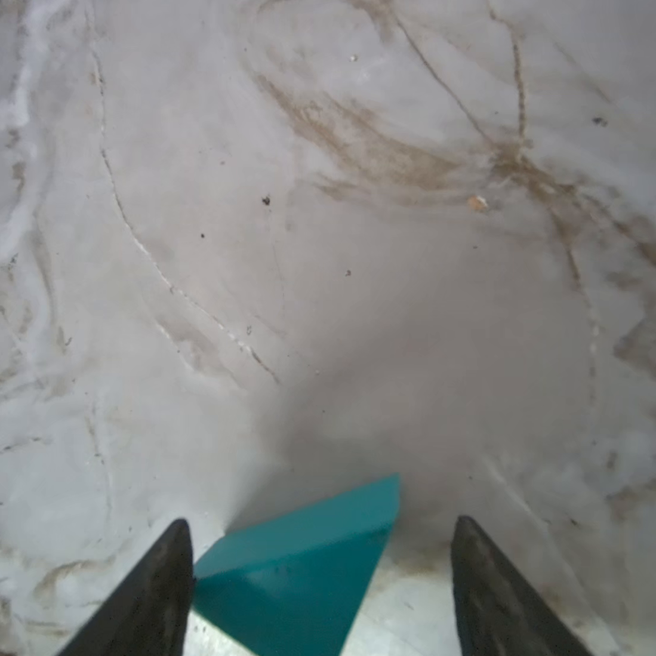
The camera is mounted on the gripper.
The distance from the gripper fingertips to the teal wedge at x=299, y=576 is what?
1.0 centimetres

